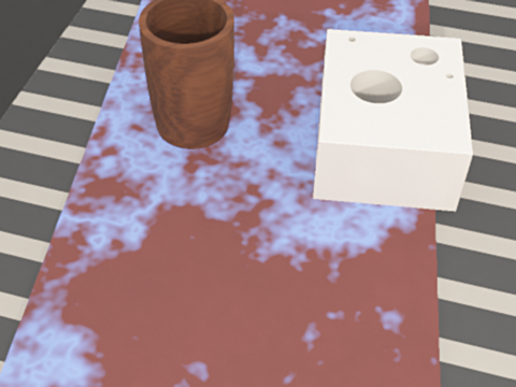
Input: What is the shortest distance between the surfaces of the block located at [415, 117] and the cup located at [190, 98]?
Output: 0.058 m
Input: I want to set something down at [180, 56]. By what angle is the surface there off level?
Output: 90 deg
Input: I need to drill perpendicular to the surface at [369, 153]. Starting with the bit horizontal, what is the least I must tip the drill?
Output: 0 deg
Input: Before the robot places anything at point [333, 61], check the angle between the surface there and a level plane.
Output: 0 deg
